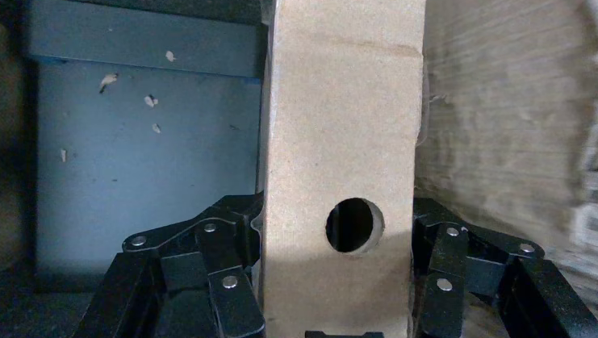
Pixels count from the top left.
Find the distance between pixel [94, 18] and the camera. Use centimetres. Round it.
25
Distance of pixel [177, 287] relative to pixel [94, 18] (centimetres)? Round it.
23
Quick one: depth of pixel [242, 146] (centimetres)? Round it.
30
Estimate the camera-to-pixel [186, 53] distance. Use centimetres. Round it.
27
